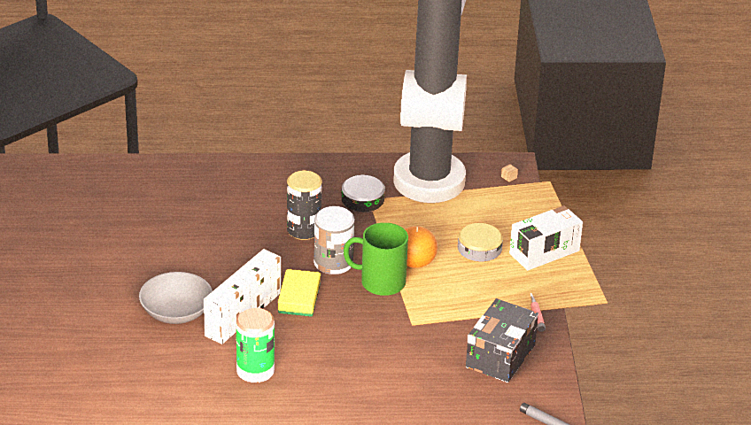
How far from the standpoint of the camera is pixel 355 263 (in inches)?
145.65

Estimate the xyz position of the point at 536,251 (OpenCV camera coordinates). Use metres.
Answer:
(0.302, 0.072, 3.727)

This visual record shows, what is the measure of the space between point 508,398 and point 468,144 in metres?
2.103

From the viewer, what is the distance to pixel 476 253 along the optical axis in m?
3.745

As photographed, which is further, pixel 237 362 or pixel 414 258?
pixel 414 258

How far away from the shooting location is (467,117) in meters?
5.606

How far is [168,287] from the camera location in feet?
11.973

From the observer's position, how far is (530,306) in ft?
11.977

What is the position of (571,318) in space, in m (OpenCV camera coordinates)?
(0.485, 0.262, 4.912)

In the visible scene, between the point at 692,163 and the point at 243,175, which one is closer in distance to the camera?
the point at 243,175

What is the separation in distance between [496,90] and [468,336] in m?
2.321

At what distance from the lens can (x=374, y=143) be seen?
18.006 ft

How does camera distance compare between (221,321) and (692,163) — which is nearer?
(221,321)

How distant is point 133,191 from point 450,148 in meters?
0.630

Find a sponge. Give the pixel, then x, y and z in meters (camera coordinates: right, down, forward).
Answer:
(298,292), at (-0.140, 0.147, 3.633)

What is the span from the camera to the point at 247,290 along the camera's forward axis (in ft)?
11.679

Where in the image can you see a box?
[501,340]

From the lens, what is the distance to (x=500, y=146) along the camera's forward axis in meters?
5.496

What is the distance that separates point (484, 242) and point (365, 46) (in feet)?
7.274
